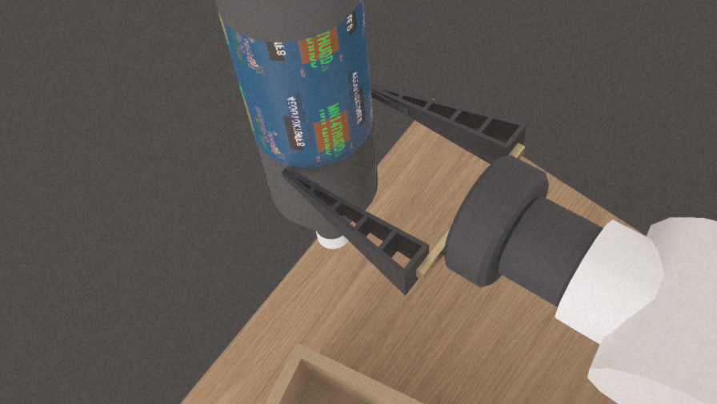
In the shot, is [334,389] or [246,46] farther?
[334,389]

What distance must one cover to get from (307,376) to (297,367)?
78 mm

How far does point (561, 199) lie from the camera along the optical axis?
80.9 cm

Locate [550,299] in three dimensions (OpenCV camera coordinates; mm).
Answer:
(116, 58, 432)

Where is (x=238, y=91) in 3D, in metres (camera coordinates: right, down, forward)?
(-0.328, -0.299, 1.955)

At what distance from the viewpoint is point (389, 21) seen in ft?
6.633

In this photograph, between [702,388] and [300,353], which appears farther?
[300,353]

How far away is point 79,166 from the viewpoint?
6.199 feet

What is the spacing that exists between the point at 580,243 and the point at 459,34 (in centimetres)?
166.0

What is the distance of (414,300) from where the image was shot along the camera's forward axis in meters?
0.773

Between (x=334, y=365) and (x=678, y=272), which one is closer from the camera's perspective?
(x=678, y=272)

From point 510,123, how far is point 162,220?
1.465 m

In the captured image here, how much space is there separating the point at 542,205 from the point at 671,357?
114 millimetres

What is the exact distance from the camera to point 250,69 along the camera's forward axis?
0.434m

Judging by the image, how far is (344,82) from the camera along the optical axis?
1.466 ft

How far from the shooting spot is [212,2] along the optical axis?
2.066m

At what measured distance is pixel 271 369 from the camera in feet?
2.464
